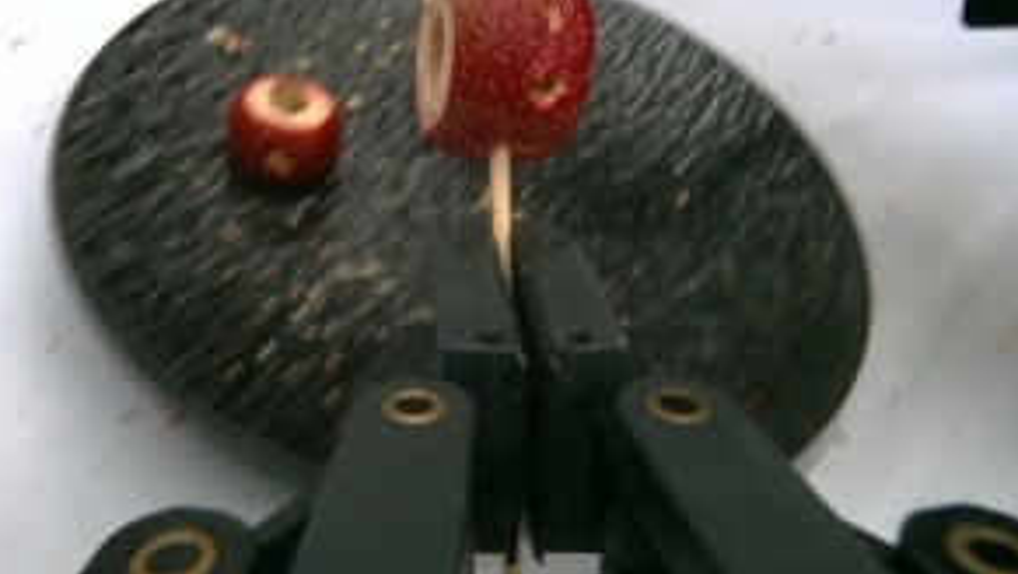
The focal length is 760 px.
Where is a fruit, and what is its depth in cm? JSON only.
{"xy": [509, 33], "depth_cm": 8.5}
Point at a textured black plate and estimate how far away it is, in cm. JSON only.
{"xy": [250, 285], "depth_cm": 16.9}
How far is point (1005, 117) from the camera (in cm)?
30.2
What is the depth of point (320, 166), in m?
0.194
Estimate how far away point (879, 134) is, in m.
0.279
